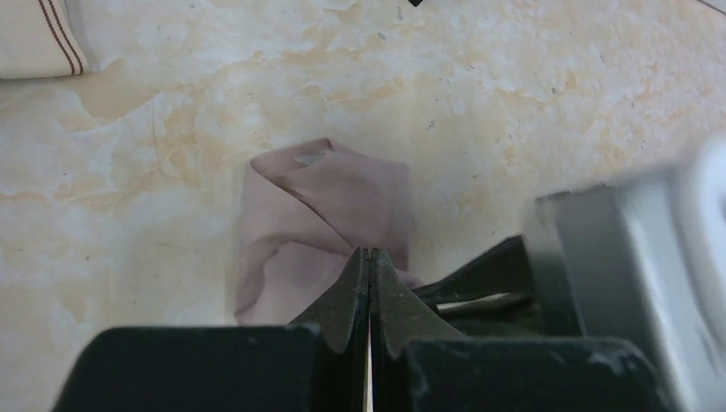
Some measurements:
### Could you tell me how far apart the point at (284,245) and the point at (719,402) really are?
19.0 centimetres

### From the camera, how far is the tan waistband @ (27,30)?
17.2 centimetres

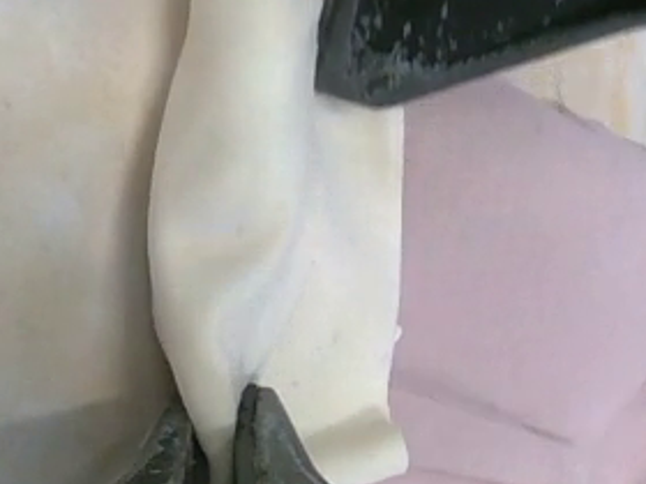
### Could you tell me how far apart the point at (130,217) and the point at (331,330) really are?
3.6 centimetres

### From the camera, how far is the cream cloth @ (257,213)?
13.7 centimetres

